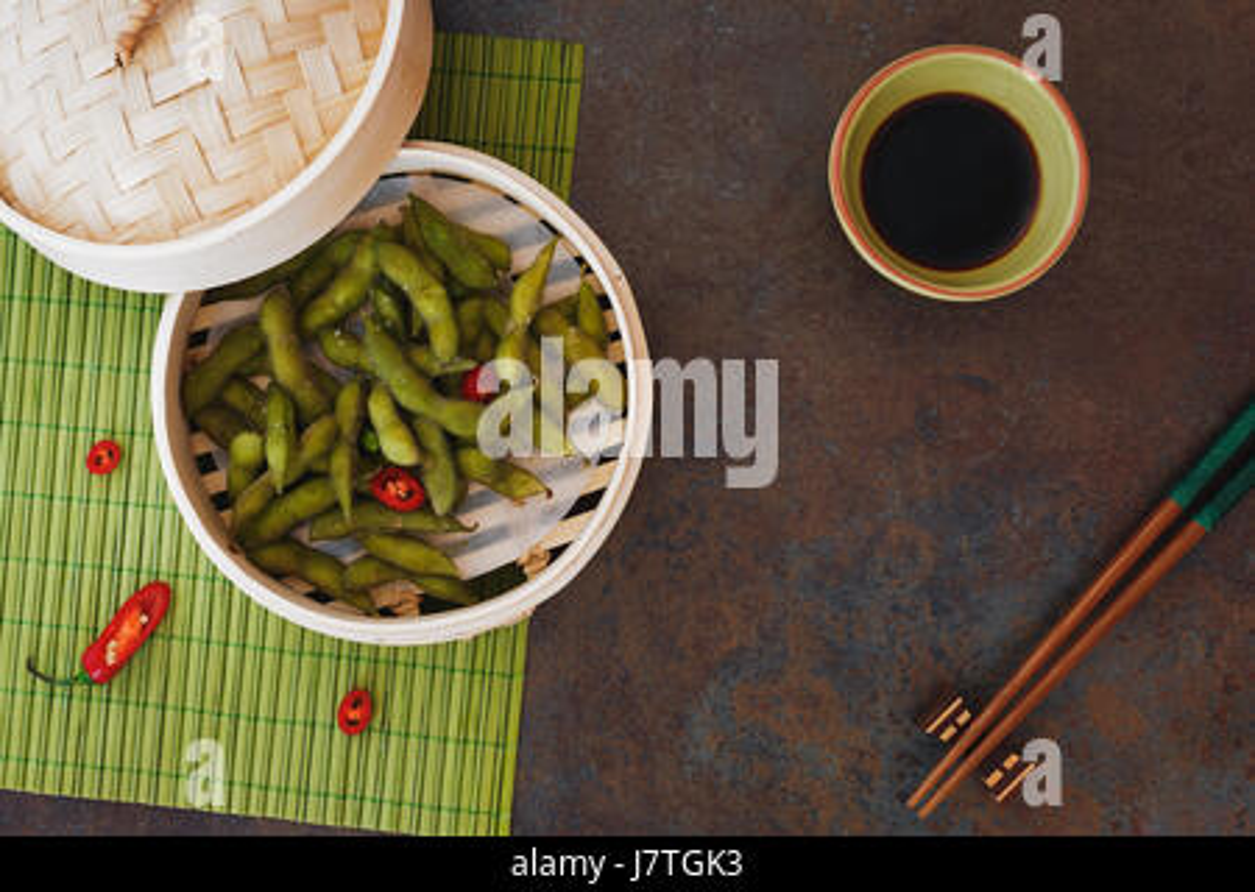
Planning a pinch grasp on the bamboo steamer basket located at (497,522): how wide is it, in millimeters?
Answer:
Approximately 184 millimeters.
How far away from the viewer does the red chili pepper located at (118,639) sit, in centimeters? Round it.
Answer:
53 centimeters, roughly.
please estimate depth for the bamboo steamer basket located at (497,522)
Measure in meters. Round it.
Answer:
Close to 0.52 meters.
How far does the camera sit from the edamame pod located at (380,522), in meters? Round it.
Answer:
Looks like 0.50 meters.
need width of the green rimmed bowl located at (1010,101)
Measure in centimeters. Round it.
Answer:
Something like 9 centimeters.
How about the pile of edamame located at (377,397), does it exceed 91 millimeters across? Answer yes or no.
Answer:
Yes
